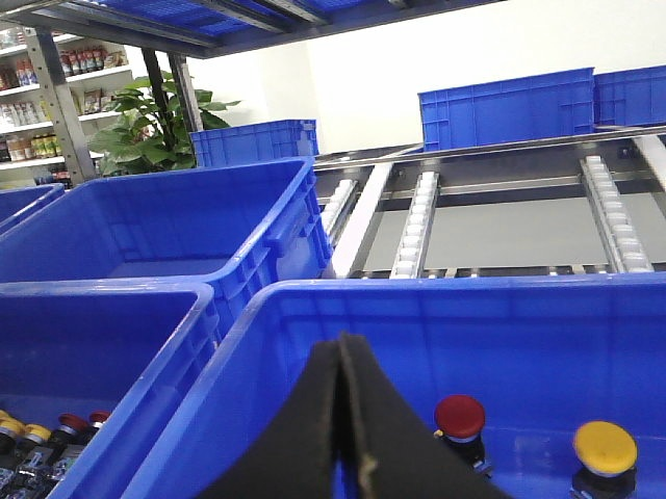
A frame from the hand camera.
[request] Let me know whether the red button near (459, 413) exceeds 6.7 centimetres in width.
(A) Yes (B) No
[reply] (B)
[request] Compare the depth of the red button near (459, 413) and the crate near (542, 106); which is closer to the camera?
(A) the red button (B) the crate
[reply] (A)
